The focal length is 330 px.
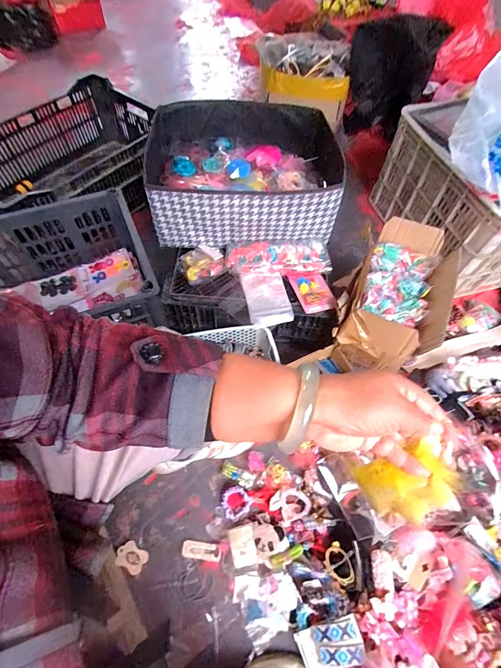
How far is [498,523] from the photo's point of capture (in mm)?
645

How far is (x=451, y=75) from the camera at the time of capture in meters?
1.189

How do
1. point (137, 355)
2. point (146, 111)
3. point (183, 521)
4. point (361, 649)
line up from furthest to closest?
point (146, 111) > point (183, 521) > point (361, 649) > point (137, 355)

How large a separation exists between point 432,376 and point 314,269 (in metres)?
0.395

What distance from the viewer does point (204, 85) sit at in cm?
152.6

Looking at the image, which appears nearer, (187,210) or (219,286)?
(187,210)

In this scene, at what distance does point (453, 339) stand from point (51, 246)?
1098 millimetres

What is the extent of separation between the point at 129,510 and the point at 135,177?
931 millimetres

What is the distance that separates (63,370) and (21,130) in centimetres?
131.4

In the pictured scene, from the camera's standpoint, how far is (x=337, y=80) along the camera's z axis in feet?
3.689

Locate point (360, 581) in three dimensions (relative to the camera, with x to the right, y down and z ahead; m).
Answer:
(0.196, 0.442, 0.583)

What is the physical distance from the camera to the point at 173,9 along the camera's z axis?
1.944 m

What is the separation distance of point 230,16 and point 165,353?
2528 millimetres

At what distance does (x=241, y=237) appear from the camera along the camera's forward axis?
2.476ft

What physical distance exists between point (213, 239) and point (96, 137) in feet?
3.401

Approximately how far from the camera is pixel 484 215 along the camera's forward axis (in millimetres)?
774

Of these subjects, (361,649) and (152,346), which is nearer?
(152,346)

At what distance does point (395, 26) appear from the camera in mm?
1024

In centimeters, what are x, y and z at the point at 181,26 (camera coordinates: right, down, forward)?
(-41.5, -185.9, 197.1)

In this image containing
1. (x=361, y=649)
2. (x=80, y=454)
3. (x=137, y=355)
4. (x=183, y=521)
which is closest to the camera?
(x=137, y=355)

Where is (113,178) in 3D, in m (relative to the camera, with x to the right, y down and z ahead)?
(-0.436, -0.497, 1.040)

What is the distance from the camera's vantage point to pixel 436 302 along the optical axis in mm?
684
